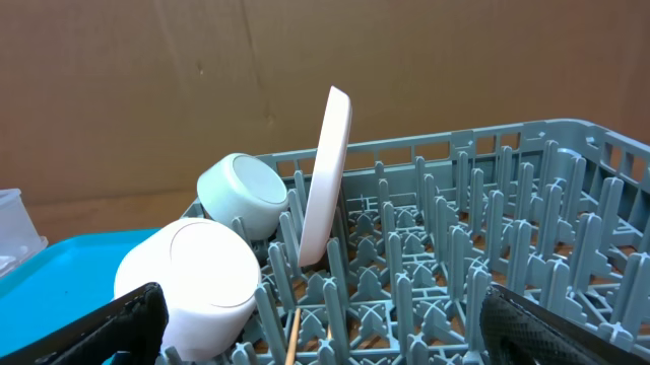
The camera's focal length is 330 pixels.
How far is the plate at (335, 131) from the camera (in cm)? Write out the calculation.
Physical span ≈ 15.0 cm
Edges: (310, 263), (342, 92)
Span in the image = sqrt((342 - 310)^2 + (263 - 92)^2) = 174 px
Depth = focal length * physical span / span in the image = 330 * 15.0 / 174 = 28.4 cm
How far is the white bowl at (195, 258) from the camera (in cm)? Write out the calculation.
Physical span ≈ 10.5 cm
Edges: (149, 237), (239, 331)
Span in the image = sqrt((239 - 149)^2 + (331 - 237)^2) = 130 px
Depth = focal length * physical span / span in the image = 330 * 10.5 / 130 = 26.7 cm
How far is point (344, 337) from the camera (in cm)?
26.4
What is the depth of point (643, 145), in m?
0.333
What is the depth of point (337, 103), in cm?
28.0
